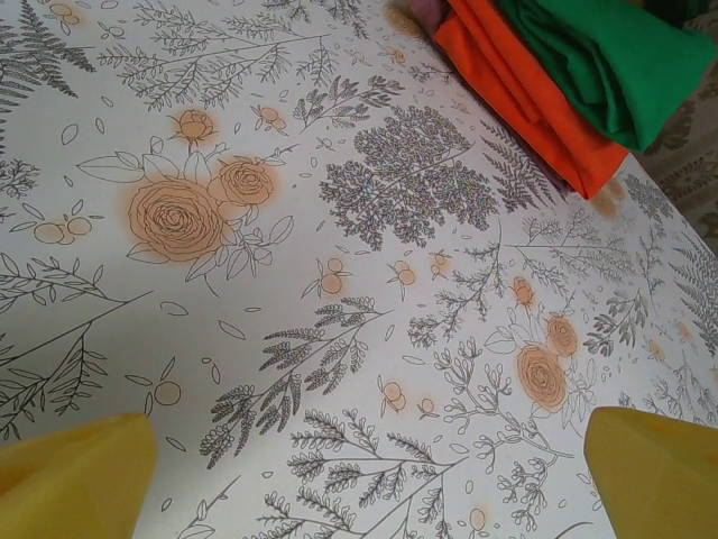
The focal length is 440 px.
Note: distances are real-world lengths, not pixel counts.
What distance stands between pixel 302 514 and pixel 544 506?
131mm

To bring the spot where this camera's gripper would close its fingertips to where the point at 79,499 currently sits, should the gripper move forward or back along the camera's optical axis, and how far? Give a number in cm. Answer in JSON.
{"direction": "back", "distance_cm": 2.3}

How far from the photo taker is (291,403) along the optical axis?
0.183m

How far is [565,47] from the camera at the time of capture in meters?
0.301

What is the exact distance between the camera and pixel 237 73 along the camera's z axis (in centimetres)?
25.2

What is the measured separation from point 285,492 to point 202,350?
0.064m

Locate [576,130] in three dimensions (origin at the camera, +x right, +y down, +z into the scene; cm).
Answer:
(16.1, -10.5, 32.7)

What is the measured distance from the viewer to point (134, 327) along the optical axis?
6.57 inches

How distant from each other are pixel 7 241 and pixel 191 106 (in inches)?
4.27

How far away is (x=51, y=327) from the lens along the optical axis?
15.4cm

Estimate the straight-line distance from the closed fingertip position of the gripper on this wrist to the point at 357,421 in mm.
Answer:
105

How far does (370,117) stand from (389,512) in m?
0.231

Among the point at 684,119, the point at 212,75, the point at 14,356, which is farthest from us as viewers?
the point at 684,119

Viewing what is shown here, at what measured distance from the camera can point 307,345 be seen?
19.8cm

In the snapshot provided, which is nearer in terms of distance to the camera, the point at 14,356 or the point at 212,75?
the point at 14,356

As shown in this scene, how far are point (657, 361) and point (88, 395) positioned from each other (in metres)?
0.365

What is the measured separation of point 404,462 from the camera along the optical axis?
0.640ft

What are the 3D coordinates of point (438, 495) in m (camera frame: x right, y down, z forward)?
(0.034, 0.102, 0.196)

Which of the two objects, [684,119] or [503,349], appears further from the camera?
[684,119]

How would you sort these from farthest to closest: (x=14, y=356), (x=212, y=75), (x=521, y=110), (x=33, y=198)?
(x=521, y=110) > (x=212, y=75) > (x=33, y=198) > (x=14, y=356)

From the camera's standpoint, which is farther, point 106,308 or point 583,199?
point 583,199

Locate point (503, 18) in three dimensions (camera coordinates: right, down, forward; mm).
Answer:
(104, -186, 321)

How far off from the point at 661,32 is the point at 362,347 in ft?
1.098

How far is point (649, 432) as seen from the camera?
7.7 cm

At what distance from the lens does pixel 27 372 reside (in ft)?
0.477

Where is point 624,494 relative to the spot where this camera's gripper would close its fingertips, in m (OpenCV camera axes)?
(0.048, 0.008, -0.012)

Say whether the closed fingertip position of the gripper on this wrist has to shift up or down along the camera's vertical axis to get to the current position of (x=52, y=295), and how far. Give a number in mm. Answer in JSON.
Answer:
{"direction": "up", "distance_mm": 25}
